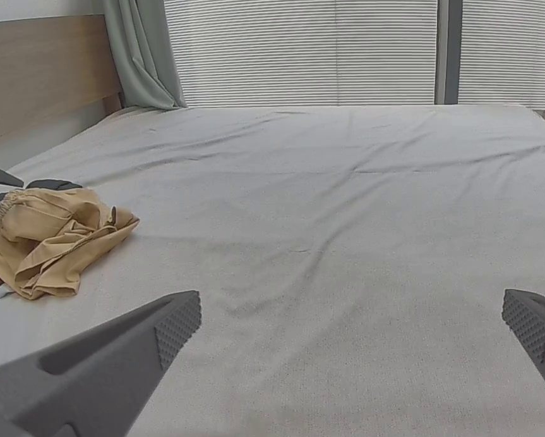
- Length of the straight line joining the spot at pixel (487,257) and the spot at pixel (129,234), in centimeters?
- 65.8cm
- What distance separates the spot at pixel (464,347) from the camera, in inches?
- 13.9in
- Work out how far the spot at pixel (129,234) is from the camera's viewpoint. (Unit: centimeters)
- 66.4cm
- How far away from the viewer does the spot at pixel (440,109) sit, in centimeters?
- 116.8cm
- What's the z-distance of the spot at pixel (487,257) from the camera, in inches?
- 18.3in
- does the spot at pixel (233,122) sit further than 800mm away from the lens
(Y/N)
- Y
